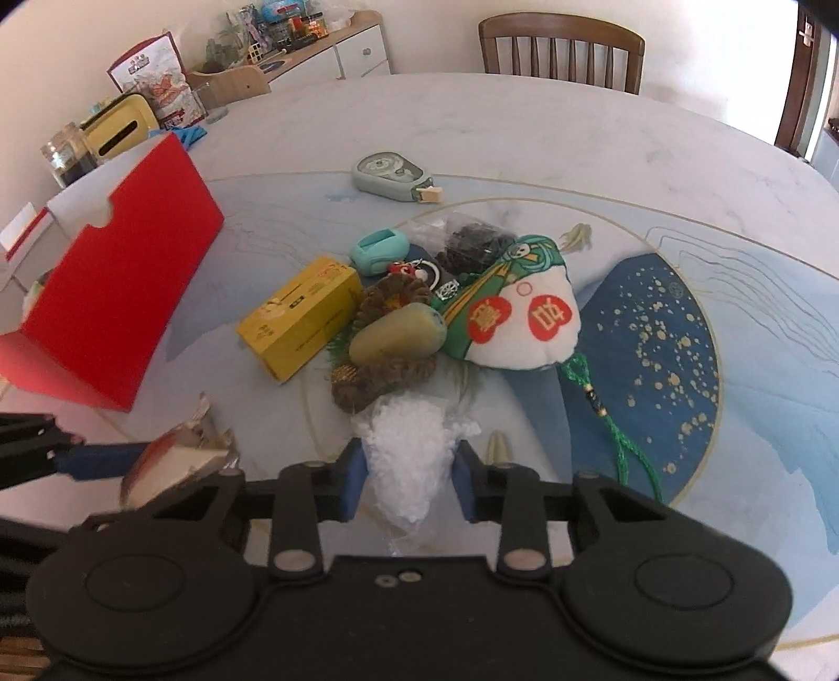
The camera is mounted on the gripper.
[request] What's the actual width across the yellow box seen at <301, 318> (inches)?
[reply] 1.6
[request] Distance between the red-and-white cardboard box seen at <85, 343> and the yellow box seen at <301, 318> please
[inches]
[reply] 5.9
[request] Let me know the depth of the blue cloth seen at <190, 138>. [inches]
[reply] 19.5
